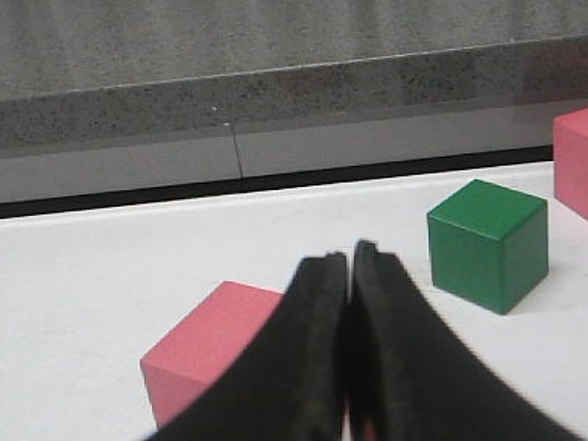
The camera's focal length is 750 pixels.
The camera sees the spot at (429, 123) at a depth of 53 centimetres.
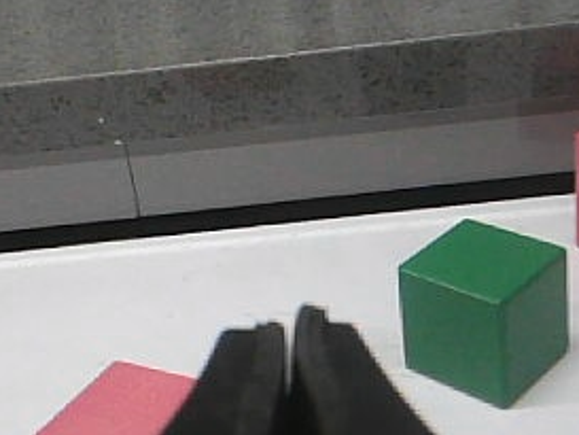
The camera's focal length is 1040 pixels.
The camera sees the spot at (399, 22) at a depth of 53 centimetres.
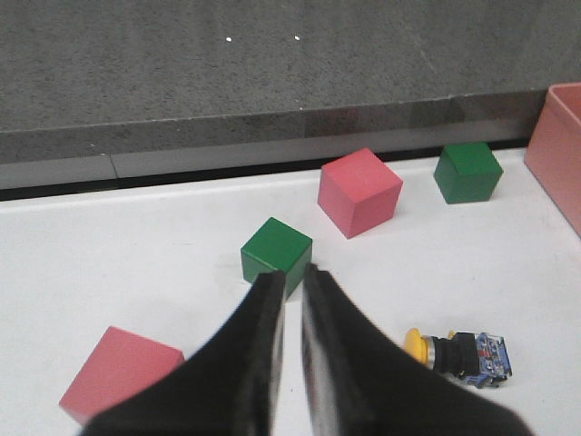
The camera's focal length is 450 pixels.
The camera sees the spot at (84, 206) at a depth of 49 centimetres.
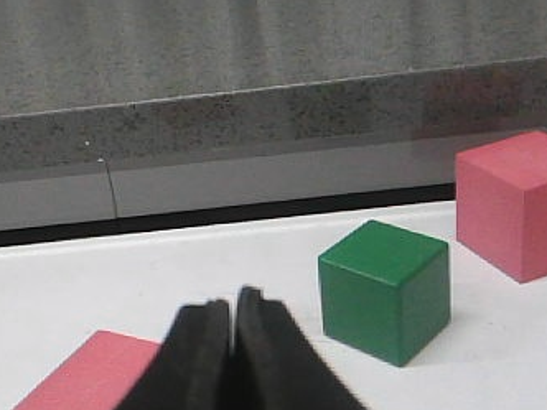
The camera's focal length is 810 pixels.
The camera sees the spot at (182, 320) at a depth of 11 centimetres.
